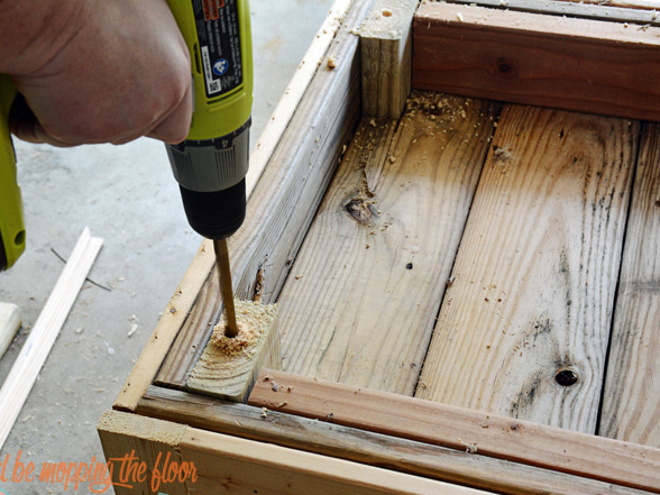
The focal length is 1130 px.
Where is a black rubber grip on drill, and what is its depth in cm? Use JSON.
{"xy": [216, 210], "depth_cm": 74.1}
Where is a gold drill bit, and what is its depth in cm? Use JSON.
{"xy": [226, 286], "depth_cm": 75.3}
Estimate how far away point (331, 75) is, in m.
0.98
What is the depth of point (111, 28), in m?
0.62
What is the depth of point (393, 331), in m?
0.89
